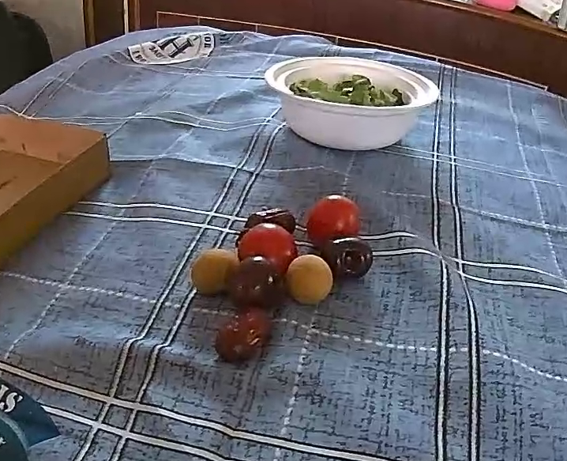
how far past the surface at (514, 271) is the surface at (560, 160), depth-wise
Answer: 15.0 centimetres more distance.
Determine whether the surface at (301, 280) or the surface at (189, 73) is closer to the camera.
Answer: The surface at (301, 280) is closer.
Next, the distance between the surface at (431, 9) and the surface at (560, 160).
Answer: My estimate is 47.5 centimetres.
